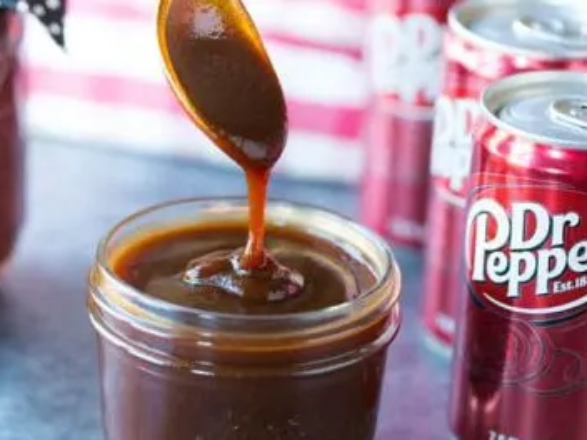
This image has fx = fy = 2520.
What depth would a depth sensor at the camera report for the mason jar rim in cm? About 65.4 centimeters from the camera.
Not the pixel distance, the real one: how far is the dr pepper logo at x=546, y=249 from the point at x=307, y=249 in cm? Roughly 7.5 centimeters in a straight line.
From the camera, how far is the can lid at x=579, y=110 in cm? It's 68.8 centimeters away.
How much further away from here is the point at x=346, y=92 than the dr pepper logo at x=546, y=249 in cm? The gap is 21.5 centimeters.
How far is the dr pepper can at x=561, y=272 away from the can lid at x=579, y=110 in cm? About 4.7 centimeters.
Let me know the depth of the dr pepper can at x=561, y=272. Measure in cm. The camera is 67.2 centimeters from the dr pepper can at x=561, y=272.
